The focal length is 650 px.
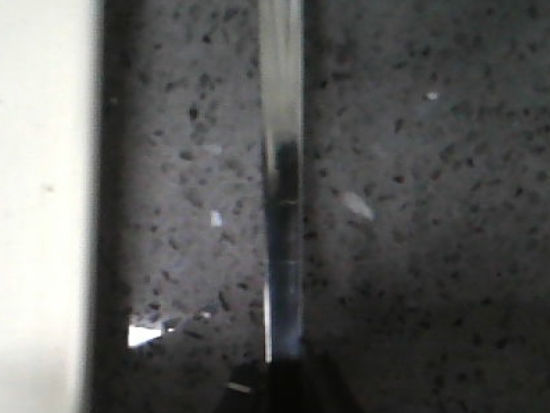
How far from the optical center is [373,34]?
0.413ft

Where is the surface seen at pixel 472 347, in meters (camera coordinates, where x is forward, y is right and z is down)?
(0.127, 0.039, 0.028)

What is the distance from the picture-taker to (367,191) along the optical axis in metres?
0.13

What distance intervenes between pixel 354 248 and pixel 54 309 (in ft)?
0.20

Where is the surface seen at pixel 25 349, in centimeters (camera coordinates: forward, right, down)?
(12.8, -4.9, 2.8)

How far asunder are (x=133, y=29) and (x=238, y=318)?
0.06m

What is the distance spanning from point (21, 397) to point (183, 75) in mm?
71

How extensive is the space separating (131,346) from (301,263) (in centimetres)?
3.8

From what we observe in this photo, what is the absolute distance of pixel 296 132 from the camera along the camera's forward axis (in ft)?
0.41

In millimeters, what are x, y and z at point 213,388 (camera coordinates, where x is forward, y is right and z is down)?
(129, -12, 36)

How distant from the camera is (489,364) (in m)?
0.13

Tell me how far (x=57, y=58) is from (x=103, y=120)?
1.4cm

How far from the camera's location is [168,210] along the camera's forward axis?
0.420 ft

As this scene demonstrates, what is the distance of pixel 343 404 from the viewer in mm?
95

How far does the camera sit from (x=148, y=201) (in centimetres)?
12.8

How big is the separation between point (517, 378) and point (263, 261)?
5.5 centimetres

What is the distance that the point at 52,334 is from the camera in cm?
12.7

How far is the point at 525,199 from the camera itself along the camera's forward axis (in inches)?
4.95
